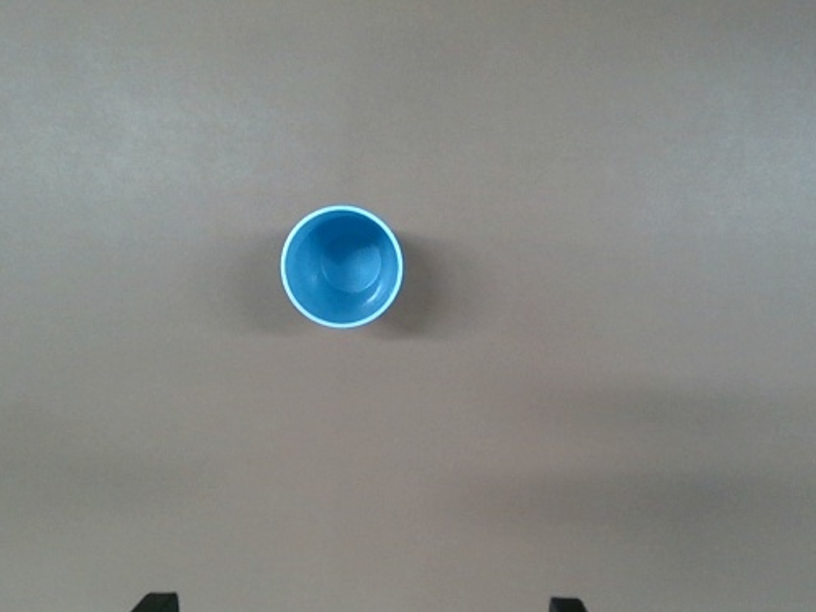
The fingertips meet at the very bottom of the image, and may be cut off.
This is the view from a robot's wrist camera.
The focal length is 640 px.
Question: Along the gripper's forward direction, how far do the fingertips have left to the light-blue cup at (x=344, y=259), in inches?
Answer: 14.2in.

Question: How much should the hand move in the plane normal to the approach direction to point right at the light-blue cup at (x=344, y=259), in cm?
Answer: You'd move 4.0cm left and 11.6cm up.

